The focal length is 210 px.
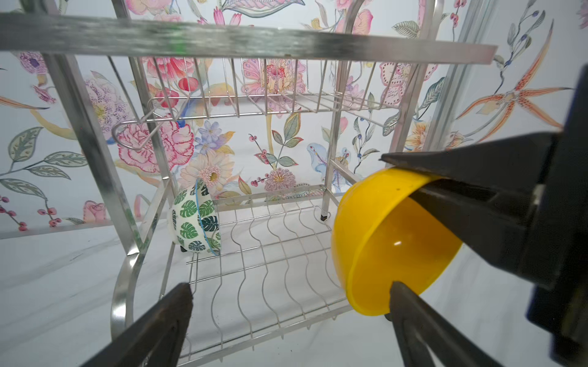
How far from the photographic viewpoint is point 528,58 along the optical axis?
0.426m

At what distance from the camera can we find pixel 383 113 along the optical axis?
581 millimetres

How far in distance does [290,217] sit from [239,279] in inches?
7.49

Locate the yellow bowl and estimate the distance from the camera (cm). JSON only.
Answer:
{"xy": [391, 242], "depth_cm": 17.3}

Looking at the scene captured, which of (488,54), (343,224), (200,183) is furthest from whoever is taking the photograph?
(200,183)

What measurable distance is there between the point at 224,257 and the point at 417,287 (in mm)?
336

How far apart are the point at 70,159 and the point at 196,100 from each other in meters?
0.292

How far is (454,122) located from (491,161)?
64.8 centimetres

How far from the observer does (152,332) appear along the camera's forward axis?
0.069 meters

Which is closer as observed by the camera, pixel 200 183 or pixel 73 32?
pixel 73 32

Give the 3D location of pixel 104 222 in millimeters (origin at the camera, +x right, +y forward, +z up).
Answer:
(-462, 510, -102)

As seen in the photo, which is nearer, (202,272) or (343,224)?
(343,224)

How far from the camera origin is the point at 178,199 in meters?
0.301

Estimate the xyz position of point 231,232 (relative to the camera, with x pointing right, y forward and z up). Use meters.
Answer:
(-0.132, 0.455, -0.111)

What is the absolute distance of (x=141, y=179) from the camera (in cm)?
49.4

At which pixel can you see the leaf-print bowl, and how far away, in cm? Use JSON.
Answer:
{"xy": [194, 219], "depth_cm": 28.0}

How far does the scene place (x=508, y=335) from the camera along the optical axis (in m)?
0.296

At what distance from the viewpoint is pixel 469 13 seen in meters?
0.491

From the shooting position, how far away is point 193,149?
19.58 inches
